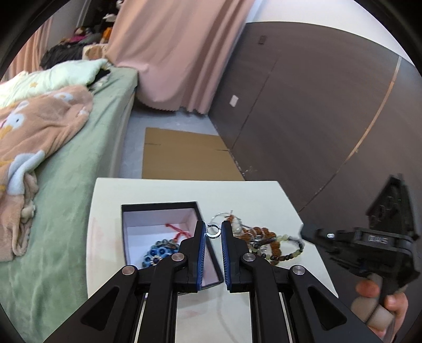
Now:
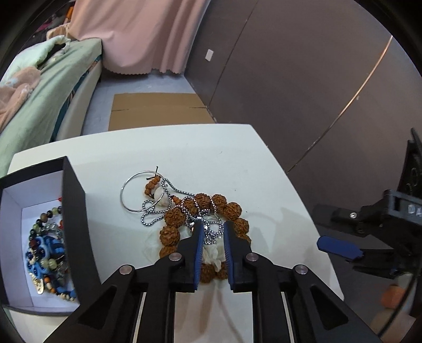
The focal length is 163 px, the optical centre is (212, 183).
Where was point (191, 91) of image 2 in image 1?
[215, 132]
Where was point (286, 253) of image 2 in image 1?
[299, 262]
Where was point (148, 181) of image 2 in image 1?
[225, 218]
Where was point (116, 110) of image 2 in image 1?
[149, 143]
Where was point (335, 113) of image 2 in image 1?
[338, 164]
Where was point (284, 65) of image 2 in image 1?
[301, 120]
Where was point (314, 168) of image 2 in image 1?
[319, 209]
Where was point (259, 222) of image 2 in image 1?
[284, 244]
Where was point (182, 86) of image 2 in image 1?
[206, 127]
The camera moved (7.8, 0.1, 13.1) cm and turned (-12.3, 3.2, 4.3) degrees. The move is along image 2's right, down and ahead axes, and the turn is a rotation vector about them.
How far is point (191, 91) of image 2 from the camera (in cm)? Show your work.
Same point in image 1: (215, 132)
Lens distortion: too large to triangulate
Depth by eye ≈ 119.1 cm
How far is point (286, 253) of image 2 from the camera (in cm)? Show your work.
Same point in image 1: (299, 262)
Lens distortion: too large to triangulate
Depth by eye ≈ 16.7 cm
